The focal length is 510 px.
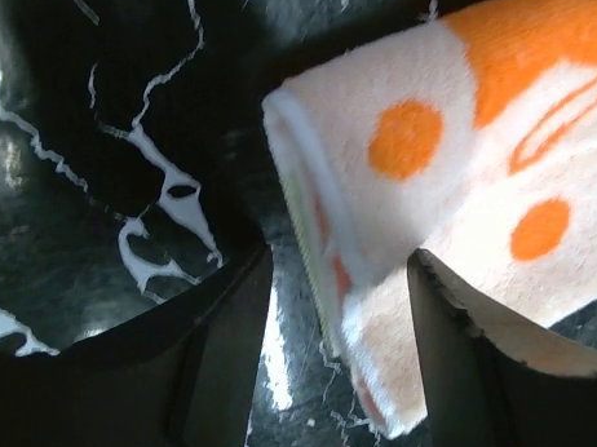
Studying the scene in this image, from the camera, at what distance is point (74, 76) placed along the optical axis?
112 mm

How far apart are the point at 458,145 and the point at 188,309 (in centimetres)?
7.4

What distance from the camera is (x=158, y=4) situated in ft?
0.357

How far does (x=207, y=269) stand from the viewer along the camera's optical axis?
150 millimetres

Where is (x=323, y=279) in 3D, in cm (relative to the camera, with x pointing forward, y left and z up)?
(14.1, -0.7, -1.6)

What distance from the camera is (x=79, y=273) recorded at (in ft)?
0.450

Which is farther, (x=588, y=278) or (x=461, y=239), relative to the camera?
(x=588, y=278)

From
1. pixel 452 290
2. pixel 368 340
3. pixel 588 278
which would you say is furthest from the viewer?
pixel 588 278

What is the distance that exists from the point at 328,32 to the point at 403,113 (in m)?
0.030

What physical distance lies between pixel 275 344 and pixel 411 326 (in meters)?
0.048

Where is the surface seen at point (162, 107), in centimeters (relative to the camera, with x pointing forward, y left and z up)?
(12.1, 3.2, 2.8)

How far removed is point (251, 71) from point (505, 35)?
0.063 m

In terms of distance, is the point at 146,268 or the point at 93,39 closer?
the point at 93,39

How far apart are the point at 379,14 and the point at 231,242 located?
7.5 centimetres

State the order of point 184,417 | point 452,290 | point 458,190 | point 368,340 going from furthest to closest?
1. point 368,340
2. point 458,190
3. point 452,290
4. point 184,417

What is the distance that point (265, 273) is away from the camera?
0.472ft

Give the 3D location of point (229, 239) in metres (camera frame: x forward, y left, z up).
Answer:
(0.147, 0.020, -0.005)

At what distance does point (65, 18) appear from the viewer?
105 mm

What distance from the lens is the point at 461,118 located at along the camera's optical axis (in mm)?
117

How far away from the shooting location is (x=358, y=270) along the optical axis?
0.434 ft

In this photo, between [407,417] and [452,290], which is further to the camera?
[407,417]

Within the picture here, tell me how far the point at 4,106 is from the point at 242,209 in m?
0.061

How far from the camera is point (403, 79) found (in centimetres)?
11.2
